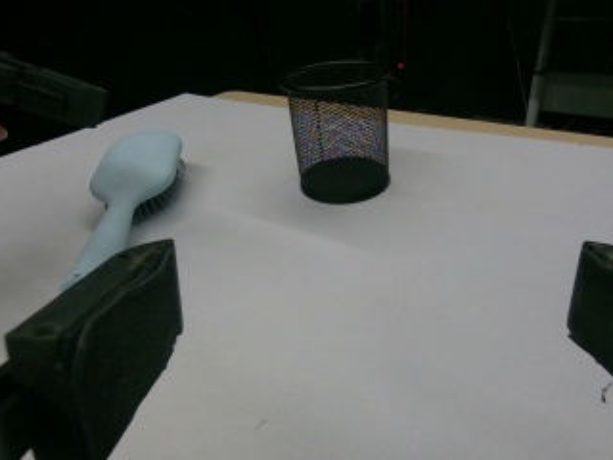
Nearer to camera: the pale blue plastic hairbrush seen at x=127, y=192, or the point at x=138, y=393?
the point at x=138, y=393
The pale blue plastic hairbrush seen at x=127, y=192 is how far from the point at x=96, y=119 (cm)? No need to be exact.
around 9cm
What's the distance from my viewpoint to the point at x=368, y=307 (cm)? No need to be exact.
around 25cm
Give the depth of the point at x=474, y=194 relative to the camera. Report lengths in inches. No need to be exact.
around 13in
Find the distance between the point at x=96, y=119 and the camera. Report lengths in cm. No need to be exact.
around 27cm
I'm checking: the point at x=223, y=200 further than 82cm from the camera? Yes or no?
no
